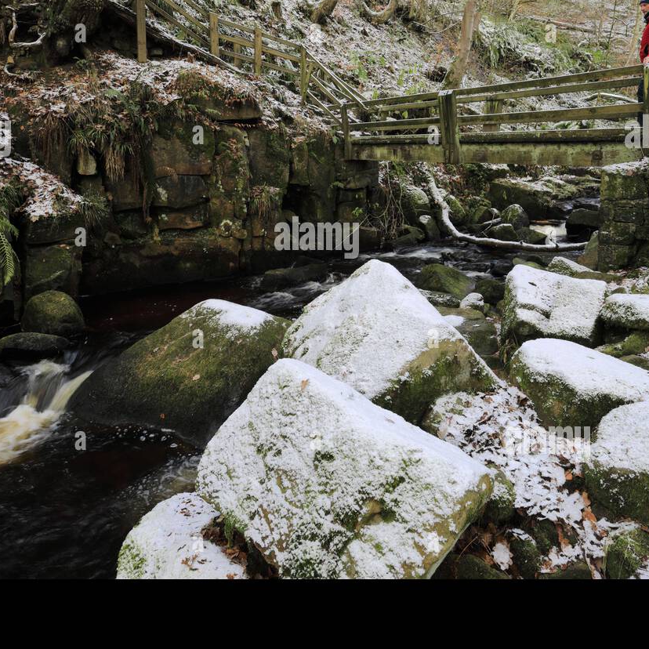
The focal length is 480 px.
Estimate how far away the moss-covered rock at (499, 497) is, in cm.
286.3
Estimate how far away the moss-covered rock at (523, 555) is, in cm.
273.0
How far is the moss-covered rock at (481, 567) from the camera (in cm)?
261.5
